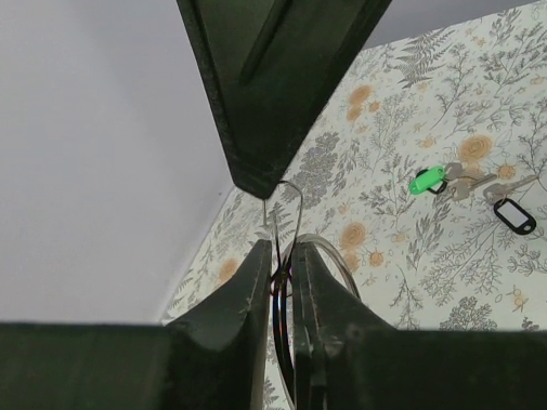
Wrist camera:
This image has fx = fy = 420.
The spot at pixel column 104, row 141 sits 70 centimetres from the camera.
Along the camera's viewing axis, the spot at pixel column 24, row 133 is 63 centimetres out.
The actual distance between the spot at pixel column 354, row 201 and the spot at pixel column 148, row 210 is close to 38 centimetres.
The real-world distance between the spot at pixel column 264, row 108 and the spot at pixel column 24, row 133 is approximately 63 centimetres.
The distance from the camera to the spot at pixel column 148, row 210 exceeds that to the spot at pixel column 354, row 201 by 18 centimetres.
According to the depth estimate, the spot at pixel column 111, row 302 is 72 centimetres from the camera.
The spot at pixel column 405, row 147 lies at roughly 56 centimetres from the camera.
